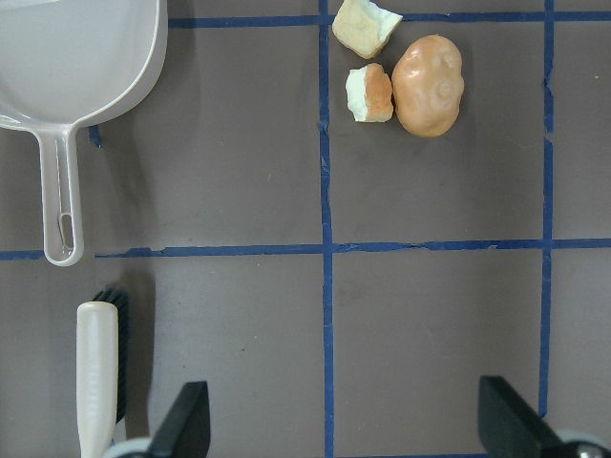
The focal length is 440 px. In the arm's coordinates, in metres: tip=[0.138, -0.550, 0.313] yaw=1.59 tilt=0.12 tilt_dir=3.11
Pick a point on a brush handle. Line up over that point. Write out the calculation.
Brush handle: pixel (96, 317)
Where the gripper would land: (318, 284)
Offset right in the picture ≈ -0.214 m
Offset up in the picture ≈ -0.020 m
Picture right, in the arm's axes = (cos(yaw), sin(yaw)) = (cos(1.59), sin(1.59)) = (-0.019, 1.000)
Picture up, in the arm's axes = (-sin(yaw), cos(yaw)) = (-1.000, -0.019)
Move = offset right * picture right + offset up * picture up = -0.214 * (-0.019, 1.000) + (-0.020) * (-1.000, -0.019) = (0.024, -0.214) m
New position = tip + move = (0.138, -0.550) + (0.024, -0.214) = (0.162, -0.764) m
Distance to move = sqrt(0.024^2 + (-0.214)^2) = 0.215 m
Already lined up (within 0.02 m)? 0.215 >= 0.02, so no
